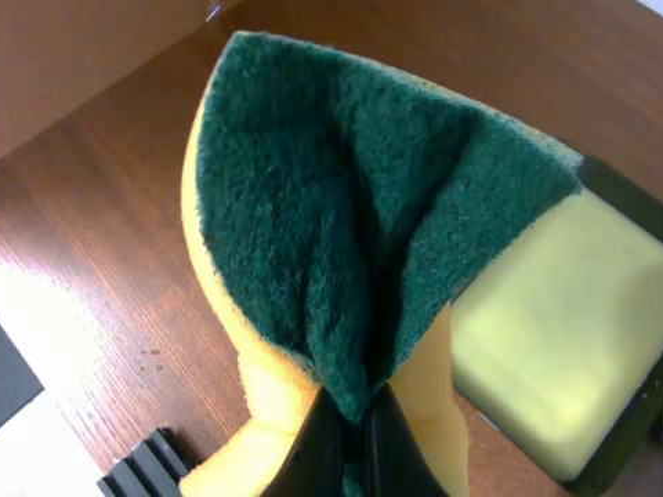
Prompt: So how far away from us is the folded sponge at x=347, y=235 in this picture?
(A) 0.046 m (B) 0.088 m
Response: (B) 0.088 m

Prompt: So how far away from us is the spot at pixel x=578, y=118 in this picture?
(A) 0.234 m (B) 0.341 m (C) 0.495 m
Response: (C) 0.495 m

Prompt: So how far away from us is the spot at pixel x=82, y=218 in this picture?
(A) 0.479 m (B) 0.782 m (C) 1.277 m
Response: (A) 0.479 m

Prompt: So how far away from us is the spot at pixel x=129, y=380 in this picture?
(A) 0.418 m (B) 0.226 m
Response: (A) 0.418 m

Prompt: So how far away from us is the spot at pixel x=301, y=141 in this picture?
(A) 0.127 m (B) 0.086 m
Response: (B) 0.086 m

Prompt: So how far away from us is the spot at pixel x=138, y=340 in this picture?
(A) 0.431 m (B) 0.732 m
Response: (A) 0.431 m

